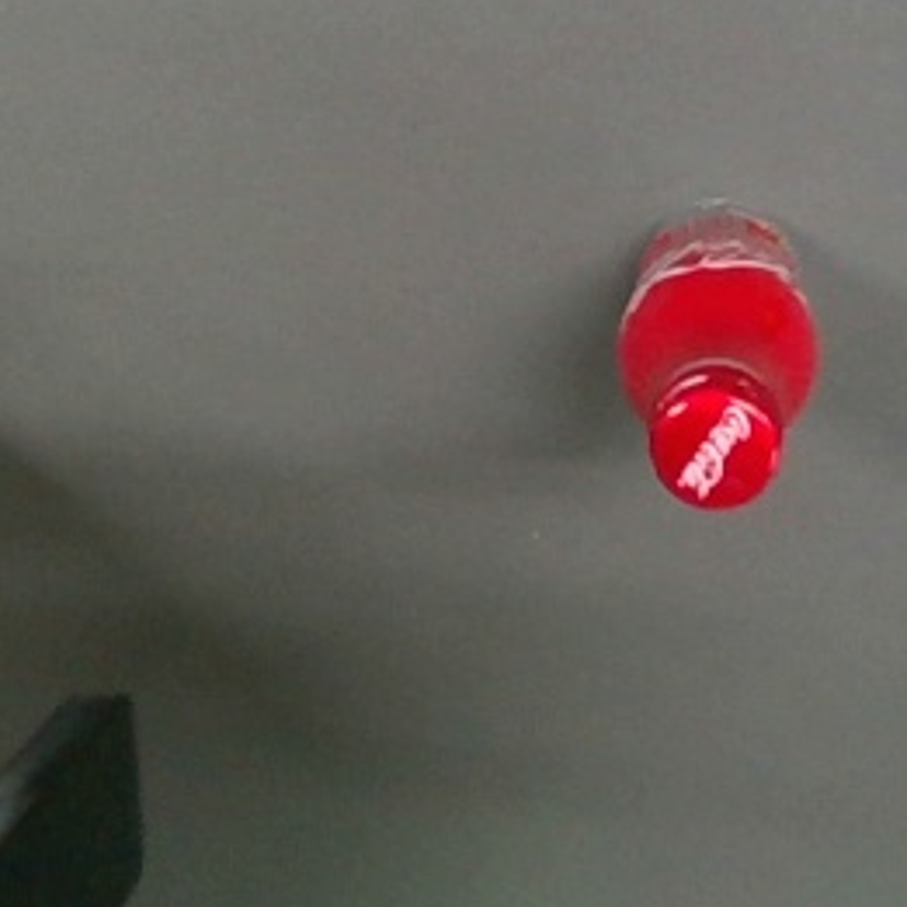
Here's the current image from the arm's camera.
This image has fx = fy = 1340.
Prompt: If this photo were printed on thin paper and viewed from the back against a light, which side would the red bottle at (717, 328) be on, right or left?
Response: left

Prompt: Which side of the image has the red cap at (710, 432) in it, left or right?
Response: right

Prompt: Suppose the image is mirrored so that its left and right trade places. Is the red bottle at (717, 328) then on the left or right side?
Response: left

